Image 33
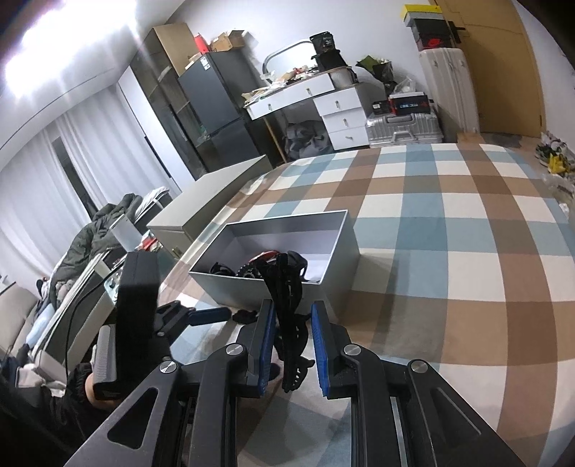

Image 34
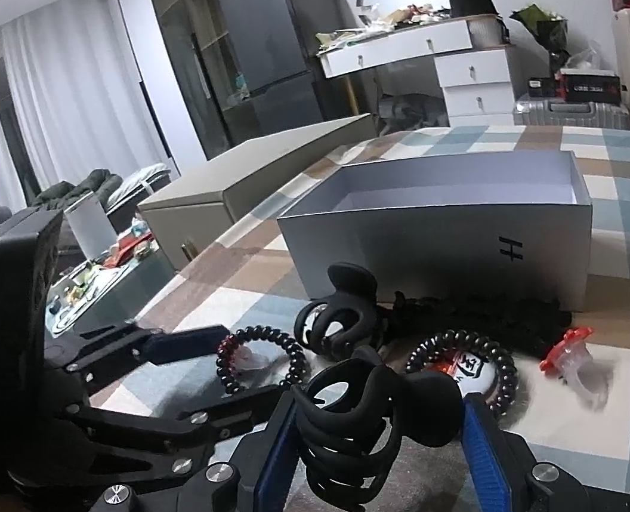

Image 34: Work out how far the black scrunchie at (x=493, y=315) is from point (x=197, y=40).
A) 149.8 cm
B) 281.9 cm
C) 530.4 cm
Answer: B
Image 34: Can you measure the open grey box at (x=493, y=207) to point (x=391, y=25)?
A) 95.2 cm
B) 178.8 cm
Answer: B
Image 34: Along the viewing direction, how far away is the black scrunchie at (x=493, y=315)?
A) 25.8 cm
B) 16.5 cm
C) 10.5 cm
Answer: B
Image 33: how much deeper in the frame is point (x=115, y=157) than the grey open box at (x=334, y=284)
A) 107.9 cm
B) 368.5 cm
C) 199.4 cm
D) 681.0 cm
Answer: C
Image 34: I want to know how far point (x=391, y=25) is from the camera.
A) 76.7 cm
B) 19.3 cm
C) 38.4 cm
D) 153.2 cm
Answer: D
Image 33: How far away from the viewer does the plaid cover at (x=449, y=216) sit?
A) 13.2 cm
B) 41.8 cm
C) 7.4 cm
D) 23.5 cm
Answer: D
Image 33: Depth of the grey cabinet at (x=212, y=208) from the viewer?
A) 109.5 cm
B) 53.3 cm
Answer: B
